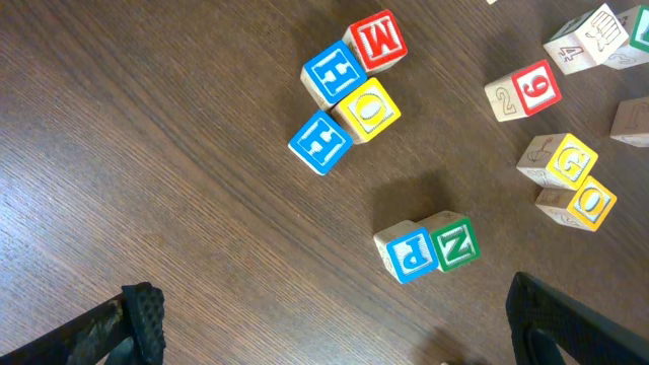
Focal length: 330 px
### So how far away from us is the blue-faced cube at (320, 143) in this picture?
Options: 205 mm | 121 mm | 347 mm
205 mm

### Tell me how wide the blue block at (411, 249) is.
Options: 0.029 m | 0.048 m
0.029 m

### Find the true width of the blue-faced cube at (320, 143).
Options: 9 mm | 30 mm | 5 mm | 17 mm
30 mm

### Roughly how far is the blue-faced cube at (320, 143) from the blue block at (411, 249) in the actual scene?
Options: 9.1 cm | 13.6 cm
9.1 cm

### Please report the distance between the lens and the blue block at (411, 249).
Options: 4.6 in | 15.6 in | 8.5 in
8.5 in

